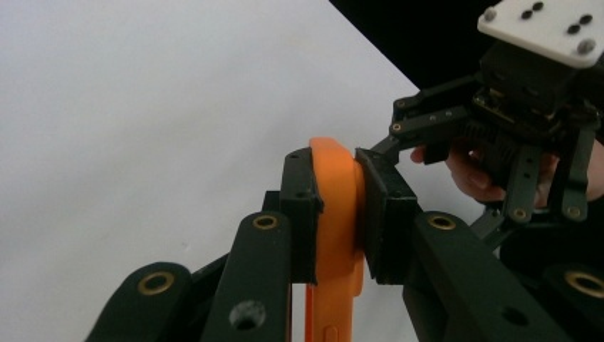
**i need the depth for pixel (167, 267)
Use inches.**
Roughly 2.5 in

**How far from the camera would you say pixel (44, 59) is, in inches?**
Roughly 8.9 in

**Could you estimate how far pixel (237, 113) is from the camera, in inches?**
Roughly 11.4 in

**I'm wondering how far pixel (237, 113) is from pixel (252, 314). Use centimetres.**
Roughly 25.8 cm

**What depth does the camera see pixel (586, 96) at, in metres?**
Roughly 0.174 m

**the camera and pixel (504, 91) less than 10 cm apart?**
Nope

